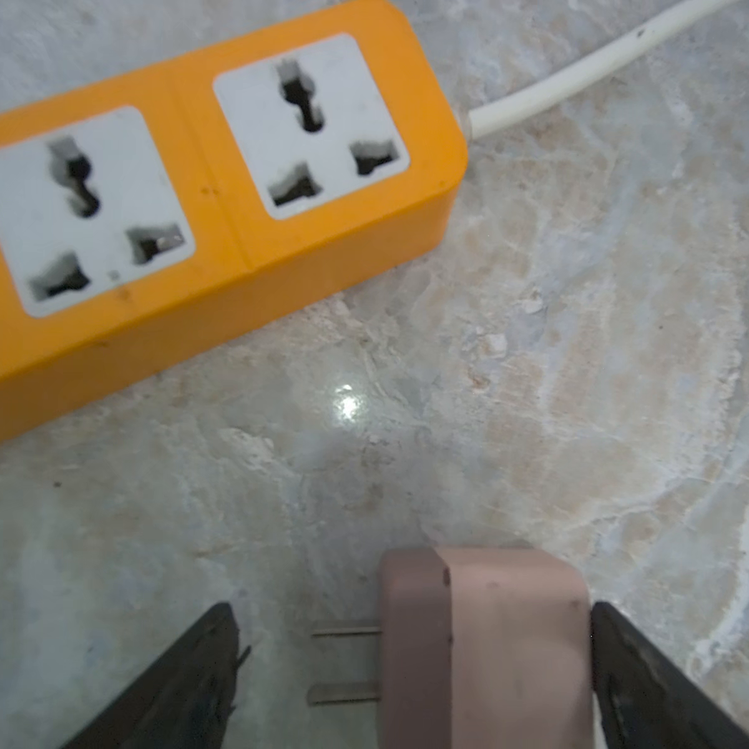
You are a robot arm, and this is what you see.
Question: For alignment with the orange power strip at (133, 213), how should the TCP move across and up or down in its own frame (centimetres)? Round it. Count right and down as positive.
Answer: (-6, -8)

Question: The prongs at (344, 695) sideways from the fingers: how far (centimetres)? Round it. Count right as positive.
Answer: -2

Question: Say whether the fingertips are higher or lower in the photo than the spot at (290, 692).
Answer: higher

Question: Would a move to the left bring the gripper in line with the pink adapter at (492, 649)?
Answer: no

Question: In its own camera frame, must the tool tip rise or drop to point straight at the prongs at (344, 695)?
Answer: down

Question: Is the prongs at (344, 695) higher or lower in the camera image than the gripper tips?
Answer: lower

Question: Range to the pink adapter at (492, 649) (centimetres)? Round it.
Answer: 9

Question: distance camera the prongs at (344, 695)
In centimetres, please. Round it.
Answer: 11

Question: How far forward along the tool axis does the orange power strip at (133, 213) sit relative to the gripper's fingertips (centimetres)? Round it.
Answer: 3

